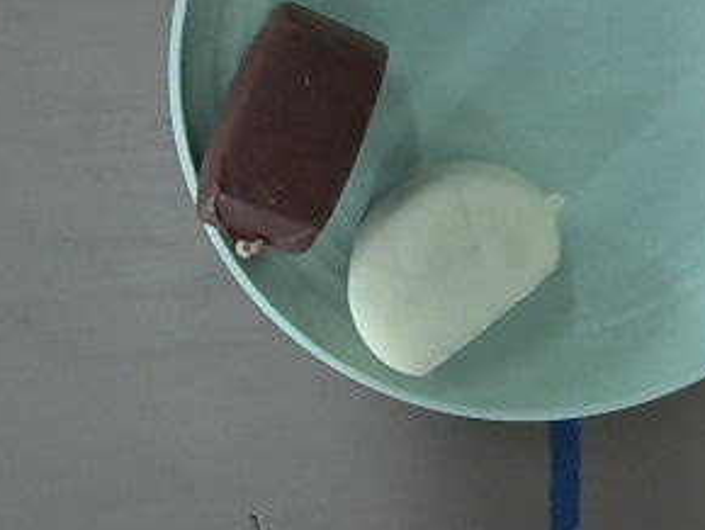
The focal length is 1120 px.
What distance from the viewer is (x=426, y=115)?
327mm

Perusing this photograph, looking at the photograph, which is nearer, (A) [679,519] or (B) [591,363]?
(B) [591,363]

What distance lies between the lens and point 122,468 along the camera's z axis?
0.377m

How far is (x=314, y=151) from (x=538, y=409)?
10.9 centimetres

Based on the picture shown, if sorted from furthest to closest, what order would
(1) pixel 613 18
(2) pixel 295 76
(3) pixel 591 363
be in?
(3) pixel 591 363
(1) pixel 613 18
(2) pixel 295 76

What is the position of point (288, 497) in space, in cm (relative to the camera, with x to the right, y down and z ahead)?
(-2.1, 7.7, 38.0)

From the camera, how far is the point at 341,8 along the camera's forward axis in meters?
0.316

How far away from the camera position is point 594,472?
37.4cm

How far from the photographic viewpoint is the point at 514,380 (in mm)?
342

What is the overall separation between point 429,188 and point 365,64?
4.0 centimetres

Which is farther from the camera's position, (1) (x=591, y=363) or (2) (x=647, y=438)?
(2) (x=647, y=438)

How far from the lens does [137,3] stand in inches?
12.56

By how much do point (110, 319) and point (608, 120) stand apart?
16.5cm

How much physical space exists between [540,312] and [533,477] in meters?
0.062

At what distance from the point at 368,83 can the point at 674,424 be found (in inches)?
6.32

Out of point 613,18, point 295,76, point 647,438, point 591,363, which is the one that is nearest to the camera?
point 295,76

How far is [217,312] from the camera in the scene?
355 mm

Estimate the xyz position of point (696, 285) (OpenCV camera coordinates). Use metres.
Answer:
(0.104, 0.006, 0.339)

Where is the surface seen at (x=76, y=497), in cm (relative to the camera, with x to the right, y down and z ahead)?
(-9.2, 7.7, 38.1)

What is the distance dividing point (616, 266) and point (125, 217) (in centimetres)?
15.1

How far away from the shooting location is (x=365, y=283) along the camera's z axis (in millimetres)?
310

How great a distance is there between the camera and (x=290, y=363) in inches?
14.23

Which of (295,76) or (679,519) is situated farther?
(679,519)
